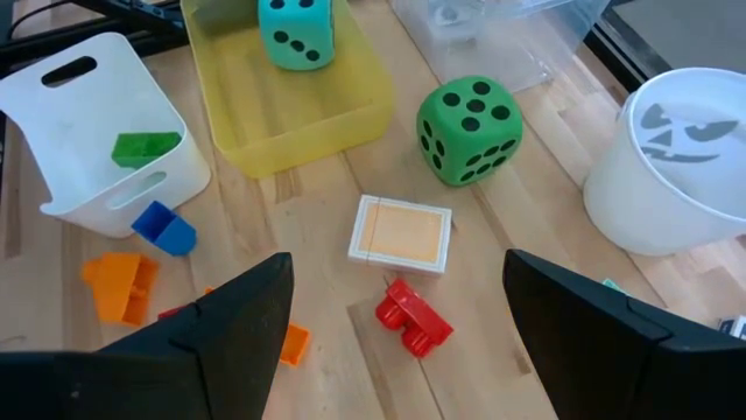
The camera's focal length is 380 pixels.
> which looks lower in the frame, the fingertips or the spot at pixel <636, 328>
the spot at pixel <636, 328>
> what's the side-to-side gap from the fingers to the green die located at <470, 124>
3.1 inches right
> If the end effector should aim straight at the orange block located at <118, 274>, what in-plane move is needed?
9.5 inches left and 4.8 inches down
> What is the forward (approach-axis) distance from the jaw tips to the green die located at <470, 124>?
approximately 10.0 inches
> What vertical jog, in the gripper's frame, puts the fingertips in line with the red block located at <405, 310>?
5.5 inches down
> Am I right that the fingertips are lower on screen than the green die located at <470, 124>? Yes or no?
yes
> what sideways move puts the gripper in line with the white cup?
8.1 inches right
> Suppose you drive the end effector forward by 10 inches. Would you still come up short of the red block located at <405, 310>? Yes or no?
no
